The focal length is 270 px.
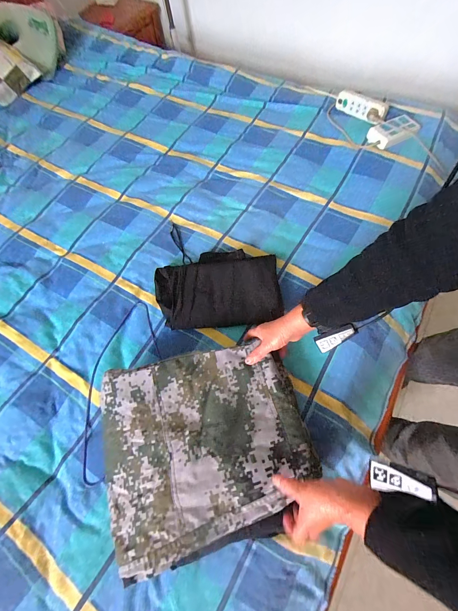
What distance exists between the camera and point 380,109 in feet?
2.847

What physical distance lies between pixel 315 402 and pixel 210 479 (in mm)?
244

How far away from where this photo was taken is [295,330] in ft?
1.577

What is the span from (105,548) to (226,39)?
263.1cm

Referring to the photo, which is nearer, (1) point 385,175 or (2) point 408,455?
(2) point 408,455

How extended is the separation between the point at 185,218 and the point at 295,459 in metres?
0.660

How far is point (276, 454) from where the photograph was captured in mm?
454

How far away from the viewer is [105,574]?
44.6cm

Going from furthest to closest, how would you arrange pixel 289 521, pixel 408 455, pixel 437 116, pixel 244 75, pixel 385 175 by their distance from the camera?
pixel 244 75 > pixel 437 116 > pixel 385 175 > pixel 408 455 > pixel 289 521

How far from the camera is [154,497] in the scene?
1.412 ft

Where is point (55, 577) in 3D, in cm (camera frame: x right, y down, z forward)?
(-29.1, 45.7, 45.8)

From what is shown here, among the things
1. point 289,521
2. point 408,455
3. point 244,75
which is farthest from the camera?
point 244,75

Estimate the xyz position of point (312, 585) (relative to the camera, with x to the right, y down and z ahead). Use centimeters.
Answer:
(14.7, 49.4, 48.0)

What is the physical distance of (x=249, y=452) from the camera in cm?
45.1

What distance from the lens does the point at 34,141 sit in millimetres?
989

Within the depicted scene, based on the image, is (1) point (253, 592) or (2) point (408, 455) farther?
(2) point (408, 455)

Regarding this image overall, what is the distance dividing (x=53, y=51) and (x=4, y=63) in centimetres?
19.2

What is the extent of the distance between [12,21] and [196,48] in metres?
1.415

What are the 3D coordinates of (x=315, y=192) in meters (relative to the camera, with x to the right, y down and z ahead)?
(0.261, -0.339, 0.818)

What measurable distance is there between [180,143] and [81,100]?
1.671ft

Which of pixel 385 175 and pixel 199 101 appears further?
pixel 199 101

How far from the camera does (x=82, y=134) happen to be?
97.0 centimetres

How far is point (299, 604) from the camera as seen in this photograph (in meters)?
0.461
